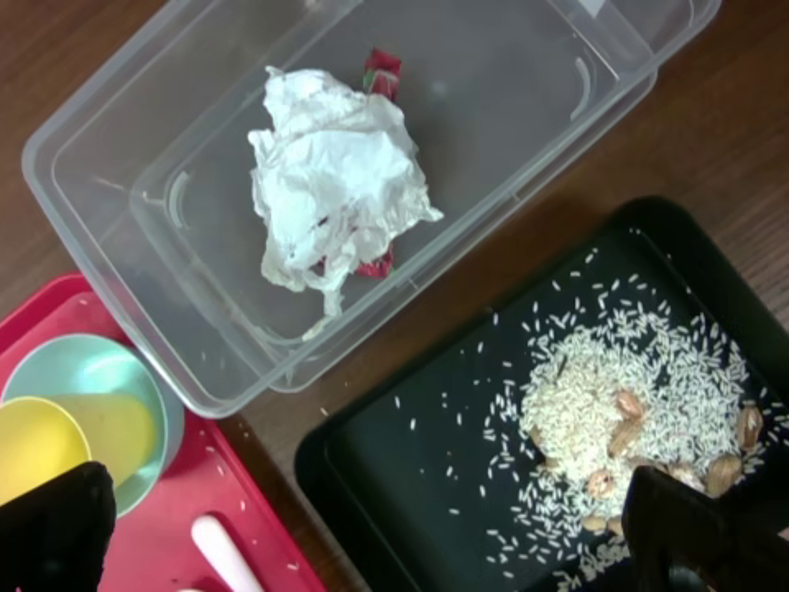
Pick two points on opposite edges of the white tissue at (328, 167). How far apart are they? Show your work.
Real size ≈ 10.4 cm
Edges: (266, 225), (395, 105)
Size in pixels = √((395 - 266)² + (225 - 105)²) = 176 px
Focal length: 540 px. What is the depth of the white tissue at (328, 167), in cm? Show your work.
Distance = focal length · real size / size in pixels = 540 · 10.4 / 176 = 31.9 cm
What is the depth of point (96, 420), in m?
0.295
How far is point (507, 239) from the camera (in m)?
0.345
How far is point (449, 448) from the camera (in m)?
0.343
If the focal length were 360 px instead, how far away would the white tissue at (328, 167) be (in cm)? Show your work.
Distance = focal length · real size / size in pixels = 360 · 10.4 / 176 = 21.3 cm
